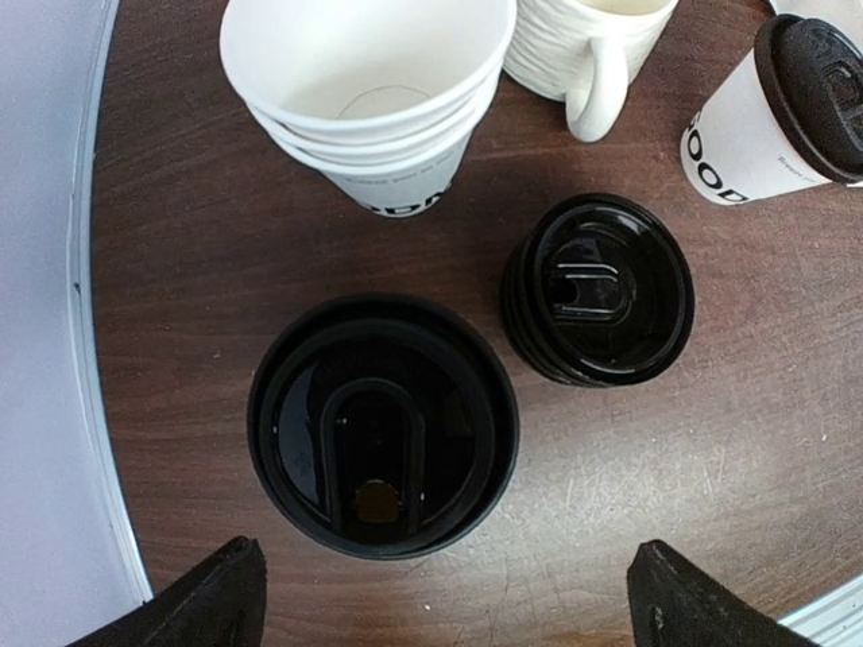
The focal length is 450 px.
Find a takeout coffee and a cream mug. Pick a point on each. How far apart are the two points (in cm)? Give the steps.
Takeout coffee: at (383, 425), depth ~ 13.1 cm
Cream mug: at (587, 54), depth ~ 19.4 cm
Offset across the image ~ 19.3 cm
Depth offset = 19.4 - 13.1 = 6.3 cm
Distance = sqrt(offset across the image**2 + depth offset**2) = sqrt(19.3**2 + 6.3**2) = 20.3 cm
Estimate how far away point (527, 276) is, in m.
0.188
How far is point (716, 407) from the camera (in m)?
0.252
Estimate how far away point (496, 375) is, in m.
0.139
